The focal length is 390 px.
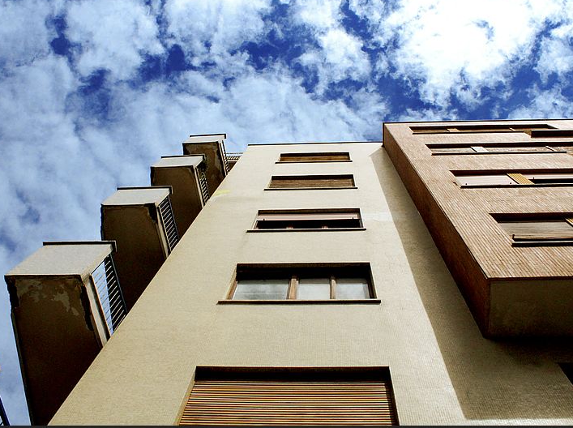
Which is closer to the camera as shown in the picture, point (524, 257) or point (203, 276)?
point (524, 257)

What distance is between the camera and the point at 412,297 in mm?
6250

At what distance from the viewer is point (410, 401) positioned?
4.44 m

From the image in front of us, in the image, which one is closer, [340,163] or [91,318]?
[91,318]

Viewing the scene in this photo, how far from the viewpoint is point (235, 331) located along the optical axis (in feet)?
18.7

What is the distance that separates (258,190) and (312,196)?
1692mm

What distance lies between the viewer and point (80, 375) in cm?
645

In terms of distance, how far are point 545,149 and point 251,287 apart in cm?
1097

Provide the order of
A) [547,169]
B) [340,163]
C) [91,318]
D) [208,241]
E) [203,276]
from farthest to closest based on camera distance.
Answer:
[340,163]
[547,169]
[208,241]
[203,276]
[91,318]

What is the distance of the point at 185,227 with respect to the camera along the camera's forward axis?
38.5 ft

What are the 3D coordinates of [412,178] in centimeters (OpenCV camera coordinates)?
(345, -97, 1051)

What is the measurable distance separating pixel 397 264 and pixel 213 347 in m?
3.69

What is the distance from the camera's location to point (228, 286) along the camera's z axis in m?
6.84

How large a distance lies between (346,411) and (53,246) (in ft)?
18.3

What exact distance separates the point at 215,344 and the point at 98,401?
5.11ft

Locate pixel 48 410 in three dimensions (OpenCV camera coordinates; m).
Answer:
(-3.94, 3.25, 6.45)

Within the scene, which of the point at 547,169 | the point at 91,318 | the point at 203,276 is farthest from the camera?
the point at 547,169

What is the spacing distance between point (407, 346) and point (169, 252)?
227 inches

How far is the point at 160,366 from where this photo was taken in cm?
516

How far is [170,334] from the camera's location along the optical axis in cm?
572

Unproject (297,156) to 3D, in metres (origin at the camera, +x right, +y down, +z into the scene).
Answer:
(0.43, -2.32, 15.65)

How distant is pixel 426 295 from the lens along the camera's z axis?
247 inches

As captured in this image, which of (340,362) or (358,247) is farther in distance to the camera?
(358,247)
